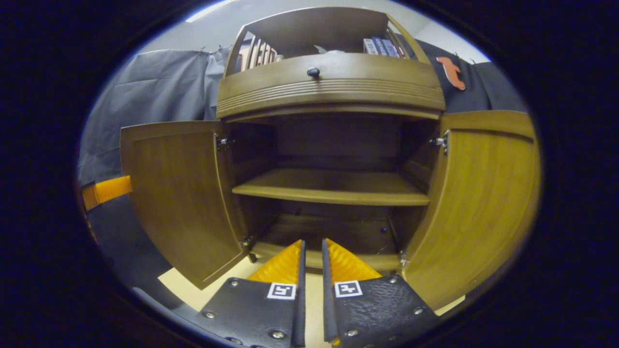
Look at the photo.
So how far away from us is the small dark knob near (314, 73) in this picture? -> around 10.1 in
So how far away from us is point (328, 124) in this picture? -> around 24.9 in
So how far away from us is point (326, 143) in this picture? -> around 26.0 in
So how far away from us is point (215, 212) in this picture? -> around 14.6 in
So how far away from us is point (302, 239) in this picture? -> around 23.1 in
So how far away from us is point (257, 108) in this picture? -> around 12.7 in
